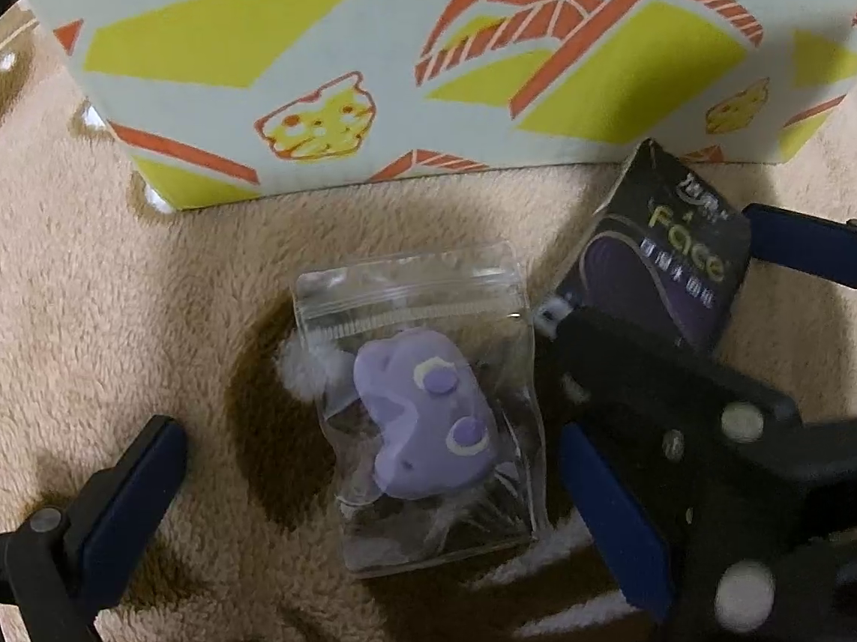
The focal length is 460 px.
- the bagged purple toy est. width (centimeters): 5.3
